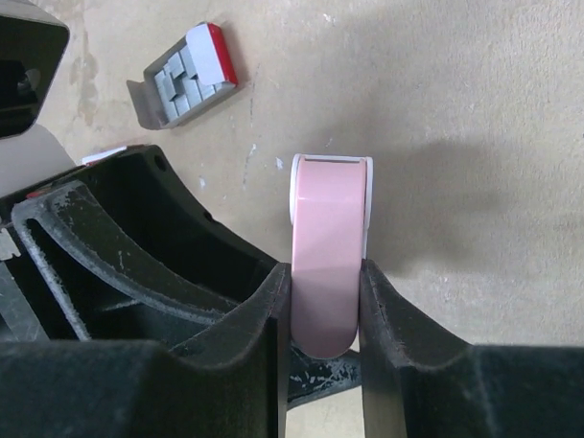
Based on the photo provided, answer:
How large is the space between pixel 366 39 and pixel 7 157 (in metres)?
0.15

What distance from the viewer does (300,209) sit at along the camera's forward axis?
0.431ft

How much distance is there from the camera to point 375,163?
0.20 metres

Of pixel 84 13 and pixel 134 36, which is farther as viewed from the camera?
pixel 84 13

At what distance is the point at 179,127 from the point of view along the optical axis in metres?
0.29

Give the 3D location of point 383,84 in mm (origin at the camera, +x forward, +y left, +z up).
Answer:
(194, -43, 63)

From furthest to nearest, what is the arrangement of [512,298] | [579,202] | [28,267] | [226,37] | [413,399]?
[226,37] → [512,298] → [579,202] → [28,267] → [413,399]

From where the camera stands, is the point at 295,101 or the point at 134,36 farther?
the point at 134,36

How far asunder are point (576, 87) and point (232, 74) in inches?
6.94

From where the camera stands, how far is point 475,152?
173 mm

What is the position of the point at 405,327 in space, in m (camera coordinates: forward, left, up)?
(0.084, -0.023, -0.022)

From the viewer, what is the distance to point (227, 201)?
27.8 centimetres

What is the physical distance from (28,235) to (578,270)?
0.19 metres

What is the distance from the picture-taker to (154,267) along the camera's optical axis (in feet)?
0.45

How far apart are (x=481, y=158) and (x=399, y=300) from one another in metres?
0.10

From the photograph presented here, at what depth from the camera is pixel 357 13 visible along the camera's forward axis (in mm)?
195

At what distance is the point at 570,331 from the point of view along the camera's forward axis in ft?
0.53

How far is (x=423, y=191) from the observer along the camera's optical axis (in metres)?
0.19

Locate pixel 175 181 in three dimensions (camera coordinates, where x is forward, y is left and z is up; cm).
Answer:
(18.8, 5.0, 1.6)

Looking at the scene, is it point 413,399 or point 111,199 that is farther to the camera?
point 111,199

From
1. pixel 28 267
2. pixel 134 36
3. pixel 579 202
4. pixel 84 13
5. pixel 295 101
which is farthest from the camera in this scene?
pixel 84 13

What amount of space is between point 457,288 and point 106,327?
0.15 meters

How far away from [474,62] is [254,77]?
0.405ft
